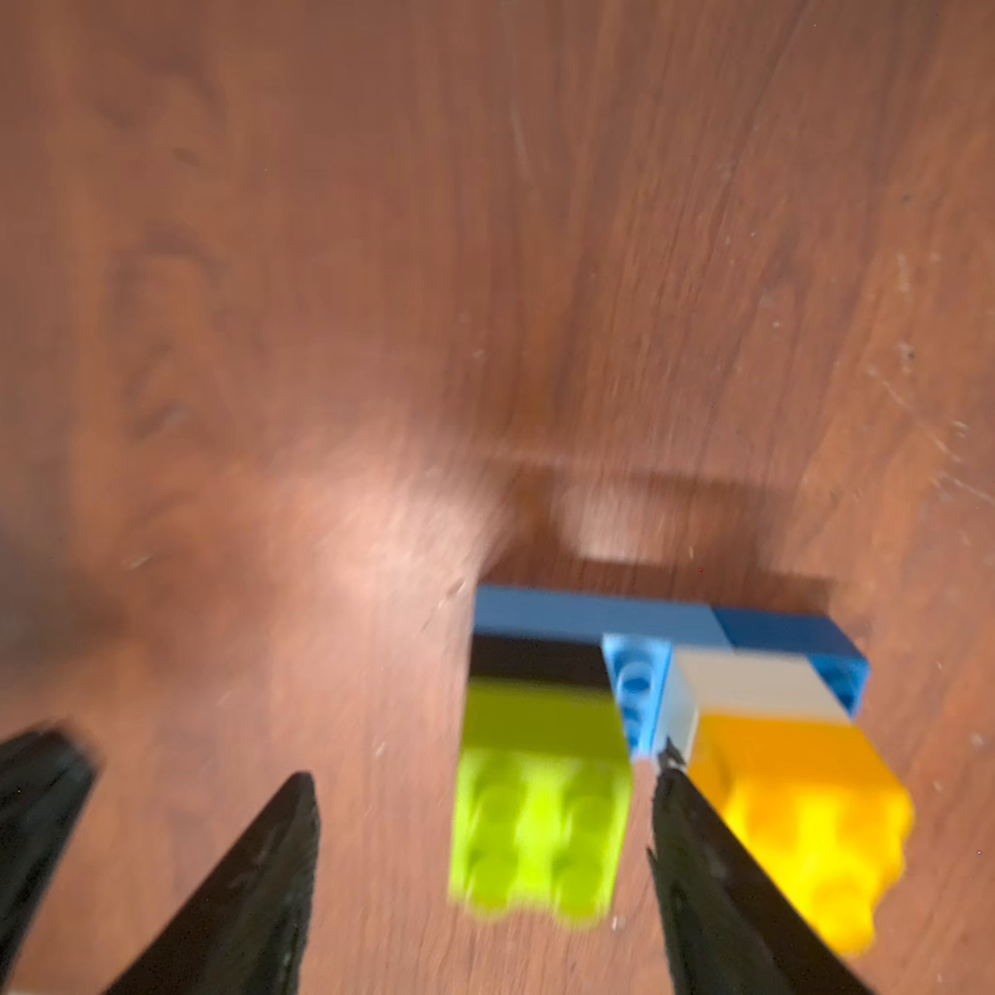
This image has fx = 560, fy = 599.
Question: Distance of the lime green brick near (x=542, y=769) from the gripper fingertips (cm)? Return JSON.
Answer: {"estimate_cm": 1}

